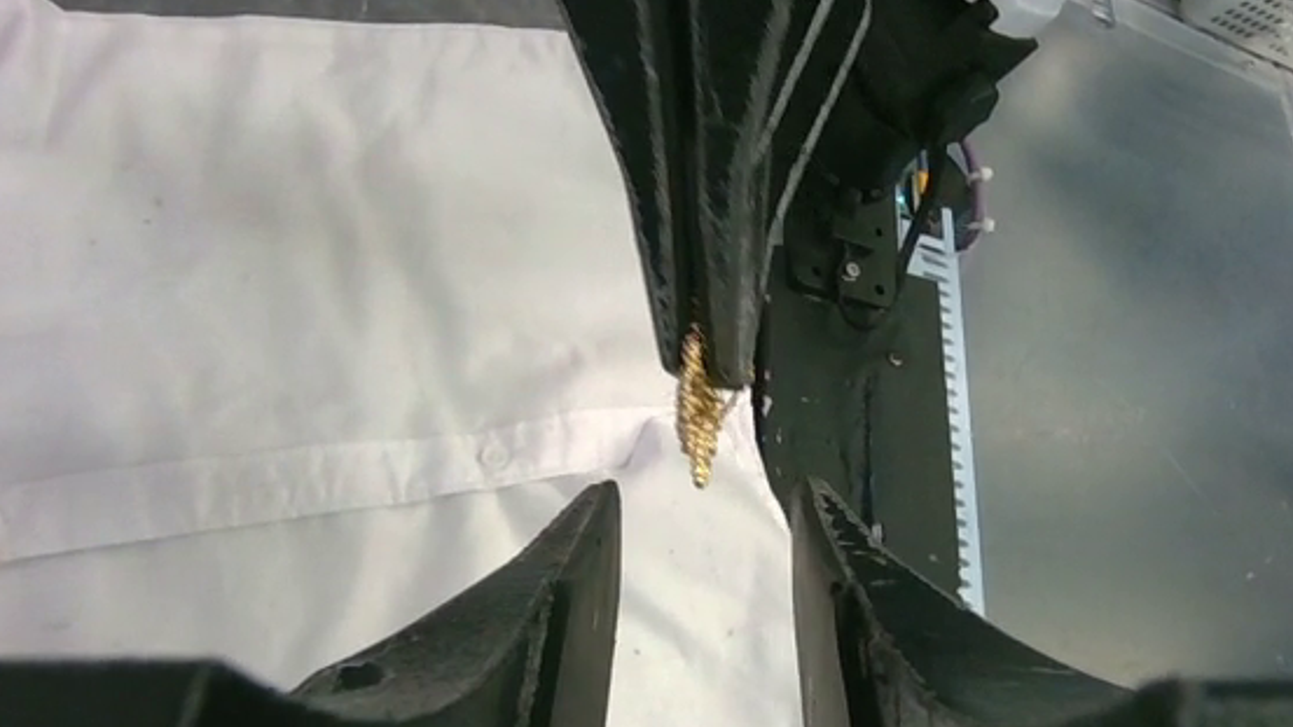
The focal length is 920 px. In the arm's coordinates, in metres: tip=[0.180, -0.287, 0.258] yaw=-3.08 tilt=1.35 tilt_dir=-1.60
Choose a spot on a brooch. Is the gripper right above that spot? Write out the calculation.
Brooch: at (700, 407)
Where the gripper would land: (482, 690)
Error right in the picture ≈ 0.000 m
Error up in the picture ≈ 0.016 m
Picture right, in the arm's axes = (cos(yaw), sin(yaw)) = (cos(-3.08), sin(-3.08)) = (-0.998, -0.062)
Picture up, in the arm's axes = (-sin(yaw), cos(yaw)) = (0.062, -0.998)
Move = error right × picture right + error up × picture up = 0.000 × (-0.998, -0.062) + 0.016 × (0.062, -0.998) = (0.001, -0.016) m
New position = tip + move = (0.180, -0.287) + (0.001, -0.016) = (0.181, -0.303) m
Distance to move = √(0.001² + (-0.016)²) = 0.016 m
Lined up (within 0.02 m)? 0.016 < 0.02, so yes
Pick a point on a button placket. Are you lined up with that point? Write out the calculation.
Button placket: at (279, 485)
Where the gripper would land: (482, 690)
Error right in the picture ≈ -0.086 m
Error up in the picture ≈ 0.071 m
Picture right, in the arm's axes = (cos(yaw), sin(yaw)) = (cos(-3.08), sin(-3.08)) = (-0.998, -0.062)
Picture up, in the arm's axes = (-sin(yaw), cos(yaw)) = (0.062, -0.998)
Move = error right × picture right + error up × picture up = -0.086 × (-0.998, -0.062) + 0.071 × (0.062, -0.998) = (0.090, -0.066) m
New position = tip + move = (0.180, -0.287) + (0.090, -0.066) = (0.270, -0.353) m
Distance to move = √(0.090² + (-0.066)²) = 0.112 m
Lined up (within 0.02 m)? 0.112 ≥ 0.02, so no
